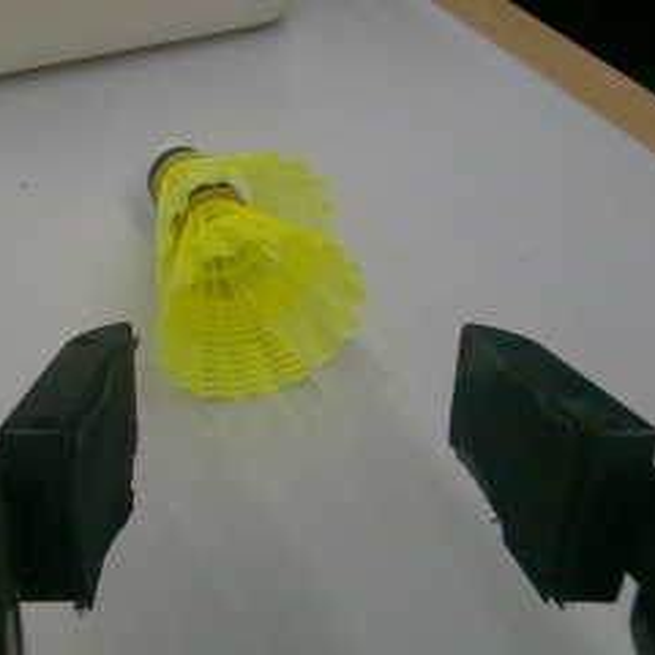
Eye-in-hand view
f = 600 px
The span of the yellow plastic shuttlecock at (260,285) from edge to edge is 6.3 centimeters.
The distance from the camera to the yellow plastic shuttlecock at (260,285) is 20.8 centimeters.
